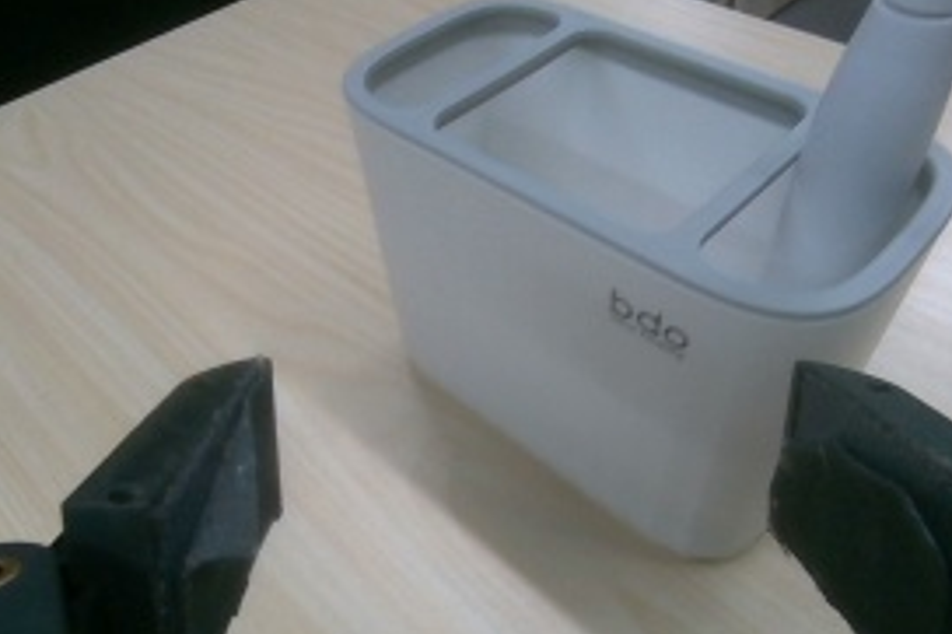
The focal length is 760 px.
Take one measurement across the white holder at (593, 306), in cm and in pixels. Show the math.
Physical size ≈ 12.7 cm
Edge pixels: (492, 419), (700, 54)
Apparent size = √((700 − 492)² + (419 − 54)²) = 420 px
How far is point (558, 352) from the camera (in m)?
0.202
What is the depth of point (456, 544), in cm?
24.1
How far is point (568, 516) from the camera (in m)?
0.245
